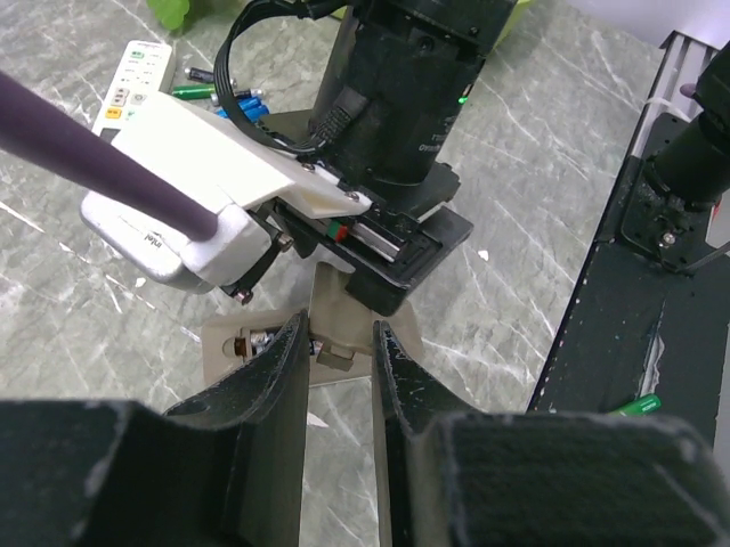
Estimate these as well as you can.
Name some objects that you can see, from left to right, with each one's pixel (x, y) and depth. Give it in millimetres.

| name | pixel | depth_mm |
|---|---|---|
| white remote control | [144, 68] | 353 |
| green marker | [197, 91] | 367 |

